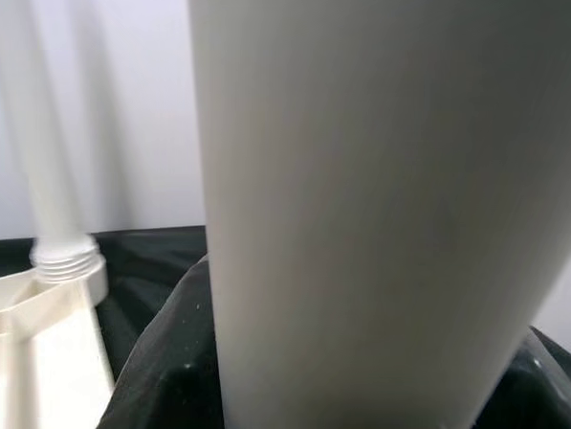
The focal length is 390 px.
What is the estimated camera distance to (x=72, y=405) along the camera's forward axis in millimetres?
233

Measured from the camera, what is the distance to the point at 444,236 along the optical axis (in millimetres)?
47

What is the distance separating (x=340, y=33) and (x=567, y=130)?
2.7 centimetres

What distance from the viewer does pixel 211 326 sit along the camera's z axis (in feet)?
0.20

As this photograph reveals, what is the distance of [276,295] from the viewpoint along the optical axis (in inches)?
2.13

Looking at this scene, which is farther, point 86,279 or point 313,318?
point 86,279

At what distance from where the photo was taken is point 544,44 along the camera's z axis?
3.9 cm

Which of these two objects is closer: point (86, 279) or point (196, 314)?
point (196, 314)

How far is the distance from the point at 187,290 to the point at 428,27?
0.170 ft

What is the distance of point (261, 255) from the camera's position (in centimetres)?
5.3

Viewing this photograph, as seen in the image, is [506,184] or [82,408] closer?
[506,184]

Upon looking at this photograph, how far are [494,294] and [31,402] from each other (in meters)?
0.28

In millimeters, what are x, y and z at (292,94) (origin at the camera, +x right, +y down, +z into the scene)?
(1, -13, 43)

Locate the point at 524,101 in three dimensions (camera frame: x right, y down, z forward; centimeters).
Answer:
(2.5, -1.2, 4.1)

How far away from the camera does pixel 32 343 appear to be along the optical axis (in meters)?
0.28

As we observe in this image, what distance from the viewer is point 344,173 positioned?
45 millimetres

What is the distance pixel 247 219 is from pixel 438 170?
0.03m

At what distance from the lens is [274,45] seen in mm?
42

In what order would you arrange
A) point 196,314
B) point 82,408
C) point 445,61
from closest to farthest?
point 445,61 → point 196,314 → point 82,408

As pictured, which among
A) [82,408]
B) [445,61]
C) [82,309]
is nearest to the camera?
[445,61]

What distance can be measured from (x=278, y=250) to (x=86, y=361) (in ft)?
0.90

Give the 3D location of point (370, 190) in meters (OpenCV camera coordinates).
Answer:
(0.010, -0.003, 0.045)
